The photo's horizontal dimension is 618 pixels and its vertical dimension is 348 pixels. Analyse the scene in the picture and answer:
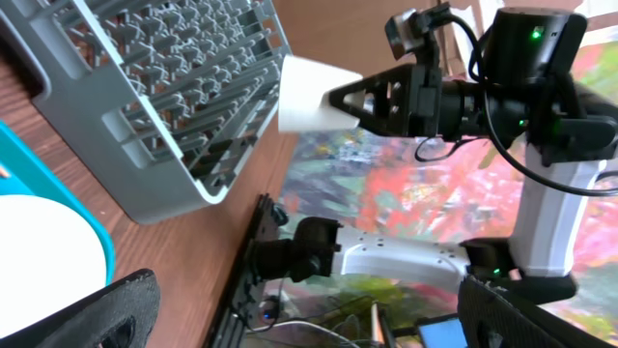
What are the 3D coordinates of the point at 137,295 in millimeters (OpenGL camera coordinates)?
(-46, -32, -84)

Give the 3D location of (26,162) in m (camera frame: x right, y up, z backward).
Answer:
(-0.236, 0.010, -0.258)

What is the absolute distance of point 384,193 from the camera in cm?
109.9

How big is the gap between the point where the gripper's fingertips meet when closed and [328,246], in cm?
36.0

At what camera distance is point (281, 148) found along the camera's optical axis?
0.803m

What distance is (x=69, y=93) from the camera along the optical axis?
275mm

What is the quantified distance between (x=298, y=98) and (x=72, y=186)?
236mm

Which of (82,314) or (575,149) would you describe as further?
(575,149)

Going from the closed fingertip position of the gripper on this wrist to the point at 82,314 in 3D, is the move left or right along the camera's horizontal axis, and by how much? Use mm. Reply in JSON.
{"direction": "left", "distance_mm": 46}

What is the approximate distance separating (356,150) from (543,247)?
685 millimetres

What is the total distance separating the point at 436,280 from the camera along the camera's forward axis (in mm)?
446

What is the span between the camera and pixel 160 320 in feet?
1.195

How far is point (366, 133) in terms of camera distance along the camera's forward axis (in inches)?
39.37

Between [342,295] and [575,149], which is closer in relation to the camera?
[575,149]

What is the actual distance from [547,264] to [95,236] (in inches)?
20.01

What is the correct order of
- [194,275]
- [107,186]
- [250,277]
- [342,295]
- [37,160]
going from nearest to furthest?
[37,160] < [107,186] < [194,275] < [250,277] < [342,295]

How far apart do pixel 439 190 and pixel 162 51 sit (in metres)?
0.913

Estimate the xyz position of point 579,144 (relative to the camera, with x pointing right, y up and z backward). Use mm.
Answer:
(262, 30, -301)

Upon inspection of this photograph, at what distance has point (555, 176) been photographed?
0.334 meters

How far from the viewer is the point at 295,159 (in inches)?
43.36

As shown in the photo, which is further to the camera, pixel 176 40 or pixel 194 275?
pixel 194 275

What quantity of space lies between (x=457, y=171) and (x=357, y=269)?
70.3 centimetres

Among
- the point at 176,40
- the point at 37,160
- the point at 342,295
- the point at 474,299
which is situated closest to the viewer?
the point at 474,299

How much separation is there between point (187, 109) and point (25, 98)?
0.189m

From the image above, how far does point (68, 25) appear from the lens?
24.9 centimetres

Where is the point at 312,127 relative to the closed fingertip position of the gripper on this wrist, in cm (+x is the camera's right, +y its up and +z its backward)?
(0.3, 8.4, -23.7)

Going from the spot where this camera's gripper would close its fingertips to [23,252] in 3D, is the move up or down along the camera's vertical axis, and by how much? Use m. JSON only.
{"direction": "down", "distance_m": 0.027}
